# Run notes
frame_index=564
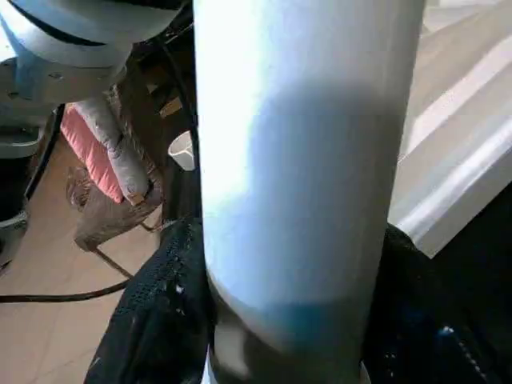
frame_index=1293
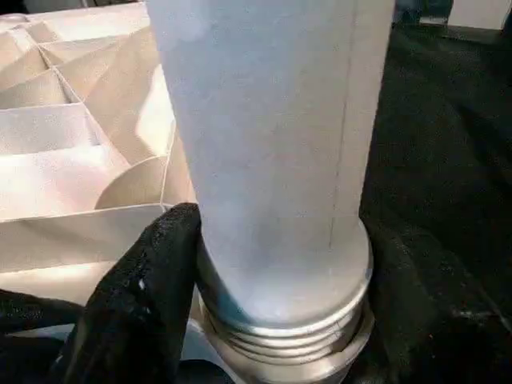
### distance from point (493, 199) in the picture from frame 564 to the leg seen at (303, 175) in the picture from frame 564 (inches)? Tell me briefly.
Around 8.3 inches.

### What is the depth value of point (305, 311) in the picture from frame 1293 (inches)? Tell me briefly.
Around 2.8 inches.

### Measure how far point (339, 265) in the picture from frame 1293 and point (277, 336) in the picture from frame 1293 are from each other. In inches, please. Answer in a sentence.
I get 0.8 inches.

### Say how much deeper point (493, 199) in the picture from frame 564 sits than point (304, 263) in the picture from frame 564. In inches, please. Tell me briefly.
by 5.6 inches

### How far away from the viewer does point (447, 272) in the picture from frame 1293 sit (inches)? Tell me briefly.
Maybe 2.4 inches.

